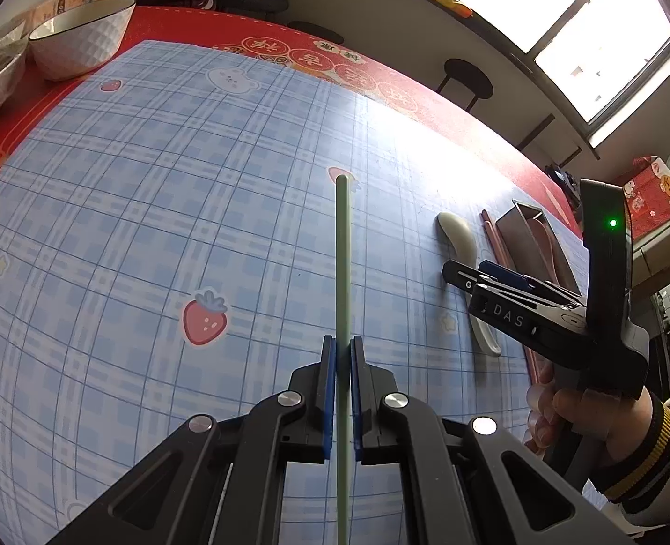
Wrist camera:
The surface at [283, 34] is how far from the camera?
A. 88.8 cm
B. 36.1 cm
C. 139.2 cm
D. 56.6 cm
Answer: B
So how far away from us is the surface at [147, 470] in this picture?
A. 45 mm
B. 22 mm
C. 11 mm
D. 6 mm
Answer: A
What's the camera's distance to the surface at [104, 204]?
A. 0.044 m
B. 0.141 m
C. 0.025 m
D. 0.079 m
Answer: B
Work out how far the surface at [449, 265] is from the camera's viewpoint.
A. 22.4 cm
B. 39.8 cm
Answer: A
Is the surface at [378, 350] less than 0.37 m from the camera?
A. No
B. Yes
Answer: B
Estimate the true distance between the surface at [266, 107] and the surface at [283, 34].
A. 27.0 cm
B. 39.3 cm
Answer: A
